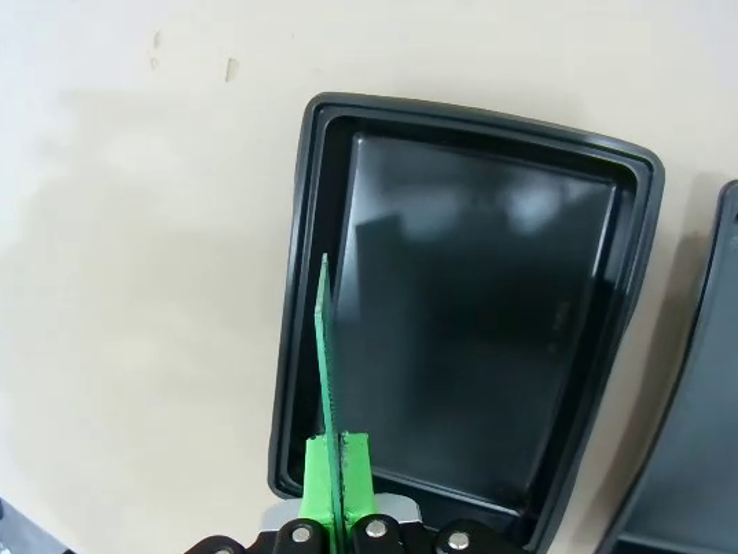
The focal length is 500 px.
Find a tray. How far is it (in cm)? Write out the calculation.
Position in the image: (485, 237)
Opposite edges: (287, 282), (615, 354)
Size in the image = sqrt((615 - 287)^2 + (354 - 282)^2) = 336 px
Physical size: about 13.3 cm
Depth = focal length * physical size / size in the image = 500 * 13.3 / 336 = 19.8 cm
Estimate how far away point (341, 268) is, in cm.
22.5
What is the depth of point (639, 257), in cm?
15.9
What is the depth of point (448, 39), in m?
0.185
